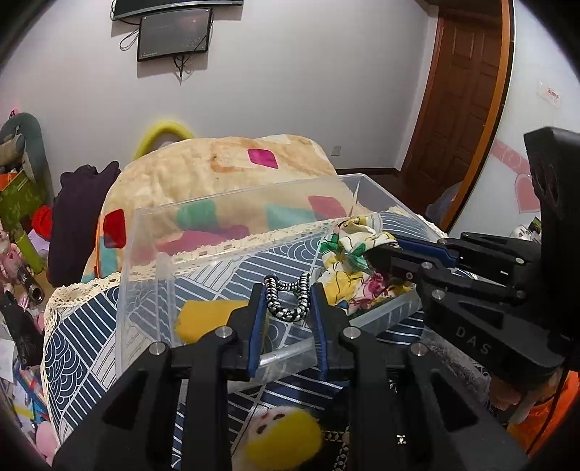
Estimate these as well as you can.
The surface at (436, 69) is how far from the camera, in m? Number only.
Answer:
1.272
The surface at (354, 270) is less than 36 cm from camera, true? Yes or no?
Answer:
Yes
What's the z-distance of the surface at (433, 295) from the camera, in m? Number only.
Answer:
0.085
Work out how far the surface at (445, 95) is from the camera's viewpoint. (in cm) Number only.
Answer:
131.9
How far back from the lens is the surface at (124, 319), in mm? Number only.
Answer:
93
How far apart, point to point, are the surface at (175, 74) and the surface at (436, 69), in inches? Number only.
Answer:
82.9
